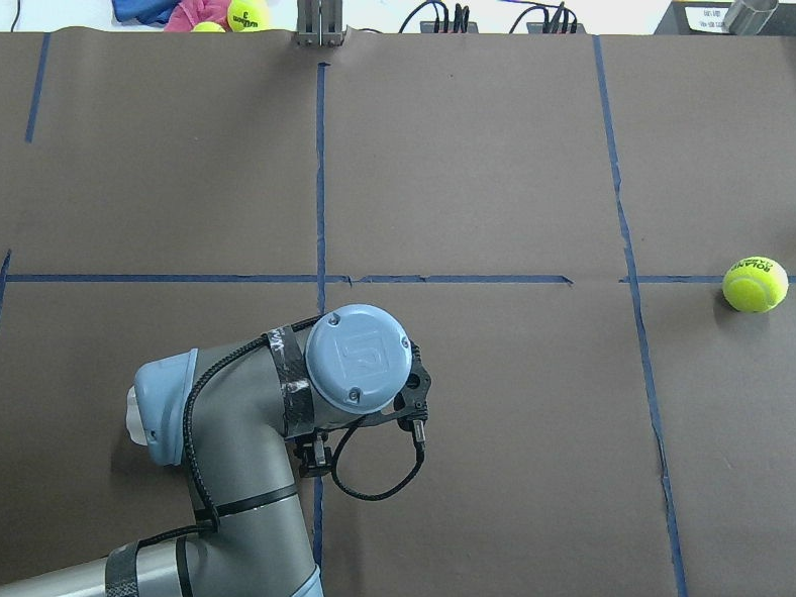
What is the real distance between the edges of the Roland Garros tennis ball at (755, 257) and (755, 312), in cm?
6.6
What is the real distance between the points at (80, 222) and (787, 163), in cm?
96.0
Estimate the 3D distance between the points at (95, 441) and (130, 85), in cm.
51.9
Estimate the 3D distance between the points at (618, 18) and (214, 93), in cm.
70.9
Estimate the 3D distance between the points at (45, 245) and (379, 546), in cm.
56.5
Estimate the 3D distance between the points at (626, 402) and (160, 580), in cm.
60.4
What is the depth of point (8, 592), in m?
0.476
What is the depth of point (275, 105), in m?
0.991
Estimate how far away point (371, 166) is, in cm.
96.1
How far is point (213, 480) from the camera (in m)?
0.481
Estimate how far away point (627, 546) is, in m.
0.784
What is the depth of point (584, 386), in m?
0.851
